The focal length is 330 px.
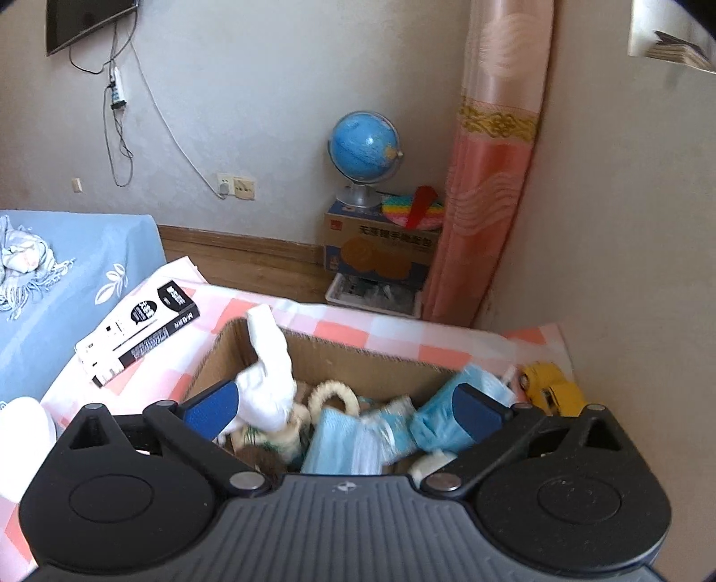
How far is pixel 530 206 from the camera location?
0.56 meters

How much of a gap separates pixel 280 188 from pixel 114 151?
88.2cm

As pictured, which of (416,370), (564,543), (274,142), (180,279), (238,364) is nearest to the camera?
(564,543)

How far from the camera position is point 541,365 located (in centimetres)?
30.0

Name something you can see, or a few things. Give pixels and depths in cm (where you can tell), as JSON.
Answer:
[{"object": "blue bed", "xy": [67, 277], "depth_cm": 52.8}, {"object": "black-and-white carton", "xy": [139, 331], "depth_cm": 31.5}, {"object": "cardboard box", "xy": [339, 353], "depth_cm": 25.5}, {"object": "cream fuzzy ring", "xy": [331, 391]}, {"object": "globe", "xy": [365, 152], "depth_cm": 81.5}, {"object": "white cloth", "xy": [269, 381], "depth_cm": 21.8}]

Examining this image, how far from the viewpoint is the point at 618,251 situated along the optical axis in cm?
26.2

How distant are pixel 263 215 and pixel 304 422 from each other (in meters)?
1.15

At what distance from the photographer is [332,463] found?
19.9 cm

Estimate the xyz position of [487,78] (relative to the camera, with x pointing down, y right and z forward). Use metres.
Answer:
(-0.405, 0.246, 0.450)

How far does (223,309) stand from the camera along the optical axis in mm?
370

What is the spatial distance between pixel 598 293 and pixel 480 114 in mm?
394

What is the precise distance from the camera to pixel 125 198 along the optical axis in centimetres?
131.6

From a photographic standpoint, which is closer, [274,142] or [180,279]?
[180,279]

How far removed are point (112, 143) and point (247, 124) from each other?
739mm

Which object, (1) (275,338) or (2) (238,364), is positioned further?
(2) (238,364)

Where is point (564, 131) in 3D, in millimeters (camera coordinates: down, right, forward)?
(-283, 347, 401)

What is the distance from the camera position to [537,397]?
27.5cm

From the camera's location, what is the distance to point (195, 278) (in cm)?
46.1
